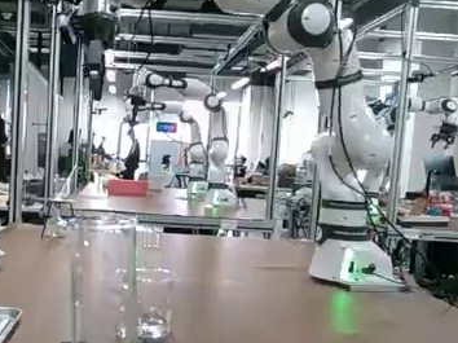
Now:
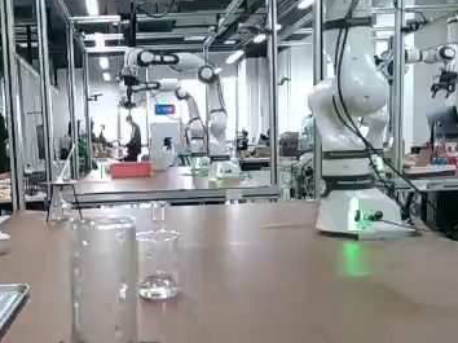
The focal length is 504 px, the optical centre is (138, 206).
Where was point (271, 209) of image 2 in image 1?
[264, 247]
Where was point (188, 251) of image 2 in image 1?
[180, 287]
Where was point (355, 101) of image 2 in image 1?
[358, 155]
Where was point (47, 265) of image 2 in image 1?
[40, 288]
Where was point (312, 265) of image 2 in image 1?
[303, 316]
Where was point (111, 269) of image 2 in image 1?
moved
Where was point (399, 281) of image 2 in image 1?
out of view
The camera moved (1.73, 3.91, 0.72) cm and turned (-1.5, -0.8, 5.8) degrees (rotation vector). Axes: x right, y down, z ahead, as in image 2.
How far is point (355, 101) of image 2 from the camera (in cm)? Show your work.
Match in image 1: (358, 155)
Lens distortion: small
Corrected for the turn = (358, 155) rotated by (1.5, 0.8, -5.8) degrees = (360, 119)
Parallax in y = 119 − 101 = 18 px
Pixels from centre = 119 − 206 = -87 px
Depth = (focal length × move down − pixels from centre × move ahead) ÷ parallax = (504 × 3.91 − (-87) × 0.72) ÷ 18 = (1970.64 − (-62.64)) ÷ 18 = 2033.28 ÷ 18 = 113.0 cm
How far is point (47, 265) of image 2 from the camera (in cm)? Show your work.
Match in image 1: (40, 288)
Lens distortion: small
Corrected for the turn = (40, 288) rotated by (1.5, 0.8, -5.8) degrees = (56, 283)
Parallax in y = 283 − 265 = 18 px
Pixels from centre = 283 − 206 = 77 px
Depth = (focal length × move down − pixels from centre × move ahead) ÷ parallax = (504 × 3.91 − 77 × 0.72) ÷ 18 = (1970.64 − 55.44) ÷ 18 = 1915.2 ÷ 18 = 106.4 cm
